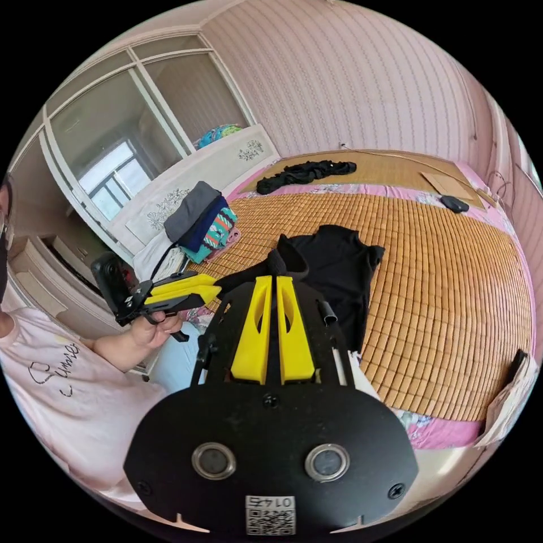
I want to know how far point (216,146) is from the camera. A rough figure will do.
~99 cm

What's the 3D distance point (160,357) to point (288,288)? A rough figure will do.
~52 cm

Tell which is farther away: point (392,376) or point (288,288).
point (392,376)

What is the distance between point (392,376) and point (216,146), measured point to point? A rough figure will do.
~164 cm

